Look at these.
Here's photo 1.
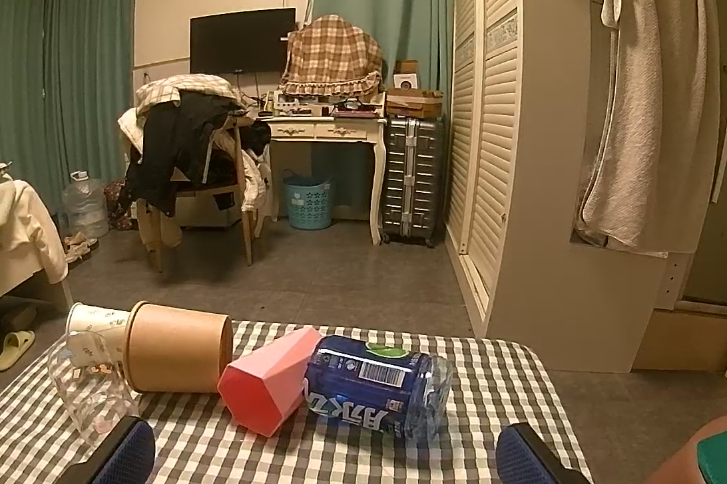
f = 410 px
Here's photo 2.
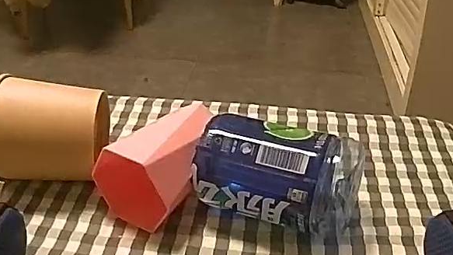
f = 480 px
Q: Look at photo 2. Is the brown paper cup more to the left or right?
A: Left.
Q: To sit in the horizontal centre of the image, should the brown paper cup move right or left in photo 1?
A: Right.
